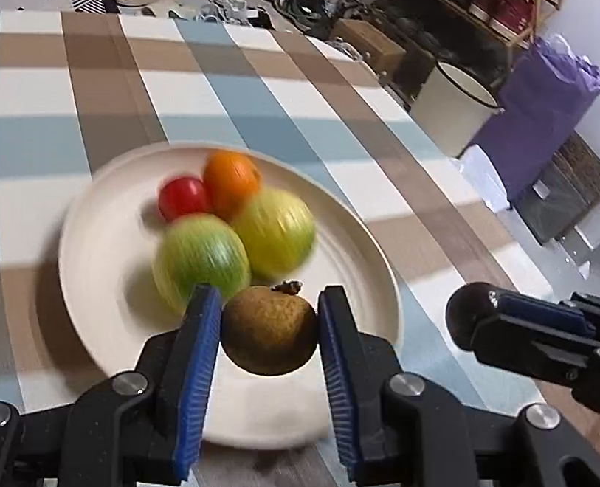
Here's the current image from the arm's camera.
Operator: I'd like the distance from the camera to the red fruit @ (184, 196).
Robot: approx. 0.252 metres
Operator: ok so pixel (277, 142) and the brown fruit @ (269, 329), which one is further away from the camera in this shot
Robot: pixel (277, 142)
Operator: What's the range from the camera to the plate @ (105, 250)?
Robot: approx. 0.233 metres
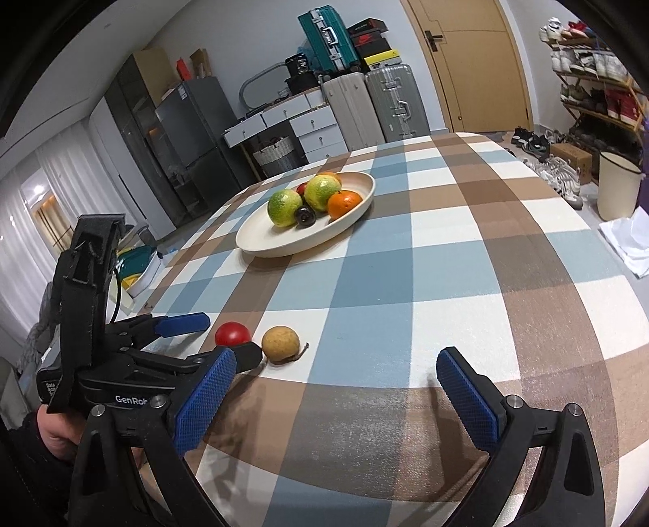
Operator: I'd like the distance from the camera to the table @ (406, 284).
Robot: approx. 0.186 metres
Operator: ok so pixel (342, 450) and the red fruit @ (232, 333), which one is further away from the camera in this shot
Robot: the red fruit @ (232, 333)
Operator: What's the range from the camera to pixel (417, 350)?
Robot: approx. 0.142 metres
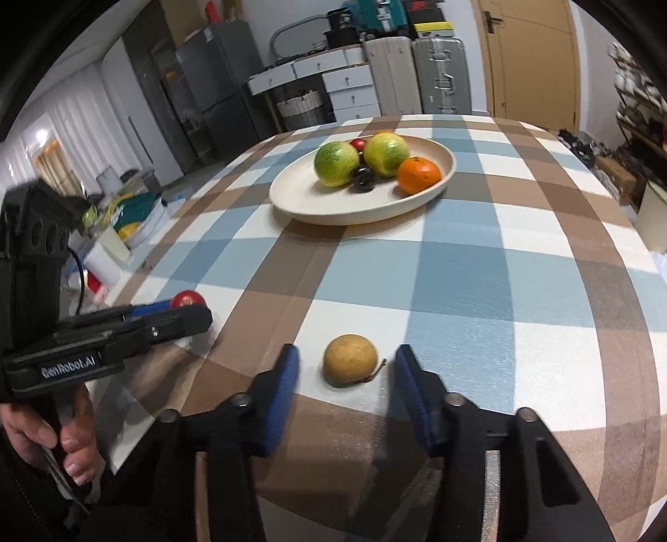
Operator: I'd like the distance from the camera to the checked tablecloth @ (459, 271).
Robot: approx. 0.161 metres
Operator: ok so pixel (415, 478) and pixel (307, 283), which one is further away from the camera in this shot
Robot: pixel (307, 283)
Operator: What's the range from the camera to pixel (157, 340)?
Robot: approx. 0.115 metres
